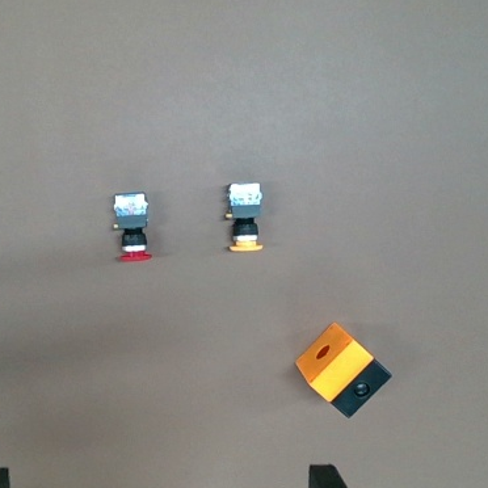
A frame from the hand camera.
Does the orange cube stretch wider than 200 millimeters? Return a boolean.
false
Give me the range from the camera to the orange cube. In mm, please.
approximately 569 millimeters
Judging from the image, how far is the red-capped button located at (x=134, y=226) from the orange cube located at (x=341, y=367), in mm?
approximately 282 millimeters
